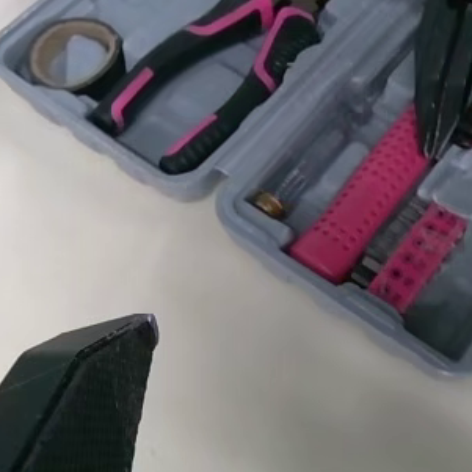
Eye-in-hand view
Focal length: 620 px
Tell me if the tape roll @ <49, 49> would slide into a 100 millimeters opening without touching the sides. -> yes
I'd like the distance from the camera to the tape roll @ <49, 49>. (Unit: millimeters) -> ~274 millimeters
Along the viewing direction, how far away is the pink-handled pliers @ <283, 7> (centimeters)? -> ~28.5 centimeters
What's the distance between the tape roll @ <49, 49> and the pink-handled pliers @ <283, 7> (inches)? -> ~4.2 inches
